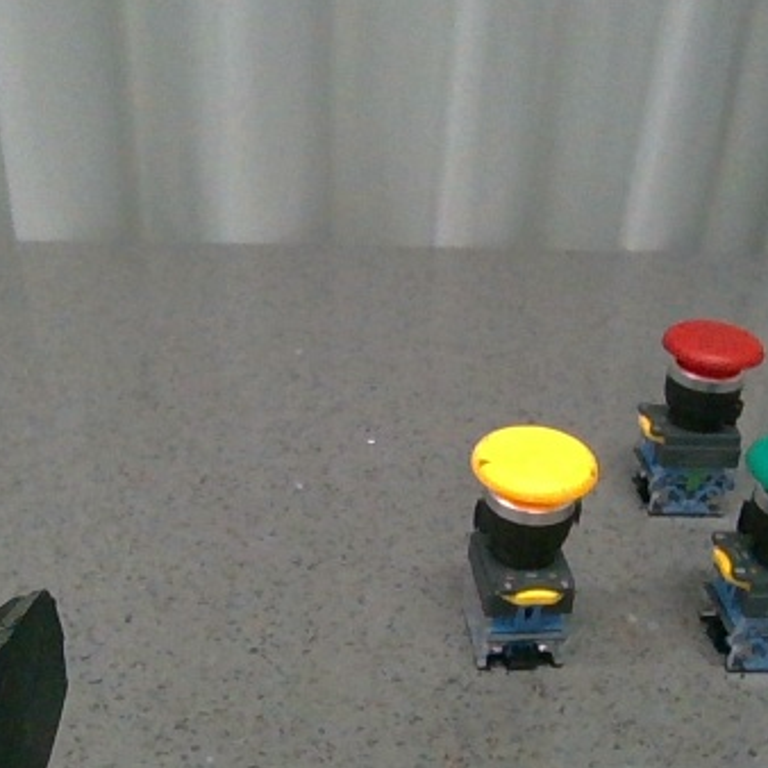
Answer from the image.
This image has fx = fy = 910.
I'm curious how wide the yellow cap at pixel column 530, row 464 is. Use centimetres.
3.8cm.
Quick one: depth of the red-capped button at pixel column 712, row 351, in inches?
13.8in.
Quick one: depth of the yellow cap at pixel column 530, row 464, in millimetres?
278mm.
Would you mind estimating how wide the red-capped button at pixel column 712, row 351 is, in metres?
0.036m.
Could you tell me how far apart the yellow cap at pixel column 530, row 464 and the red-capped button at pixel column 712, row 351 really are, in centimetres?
12.1cm.
